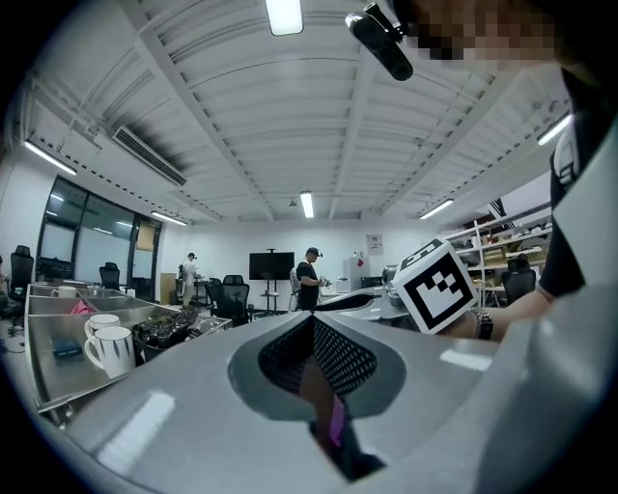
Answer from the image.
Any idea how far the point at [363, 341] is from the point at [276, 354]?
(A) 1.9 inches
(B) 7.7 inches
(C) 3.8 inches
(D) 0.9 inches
(A)
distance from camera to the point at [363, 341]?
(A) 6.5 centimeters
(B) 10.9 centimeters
(A)
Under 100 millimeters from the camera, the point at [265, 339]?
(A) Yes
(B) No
(A)
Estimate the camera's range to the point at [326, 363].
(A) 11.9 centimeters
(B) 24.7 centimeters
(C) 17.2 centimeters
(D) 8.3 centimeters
(D)
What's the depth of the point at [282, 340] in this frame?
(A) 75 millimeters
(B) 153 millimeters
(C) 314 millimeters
(A)
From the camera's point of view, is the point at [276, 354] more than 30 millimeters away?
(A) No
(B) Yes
(B)
